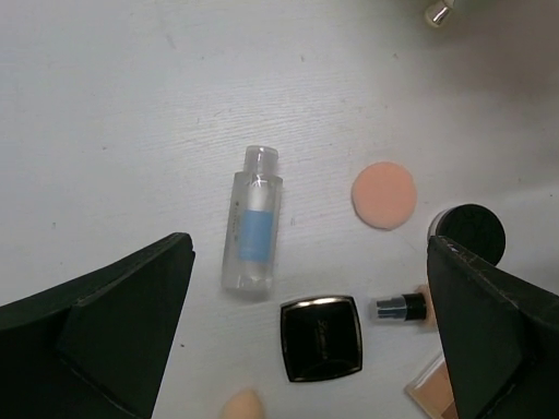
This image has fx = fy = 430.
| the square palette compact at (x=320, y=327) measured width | 2.6in. |
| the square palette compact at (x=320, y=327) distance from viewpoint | 13.9in. |
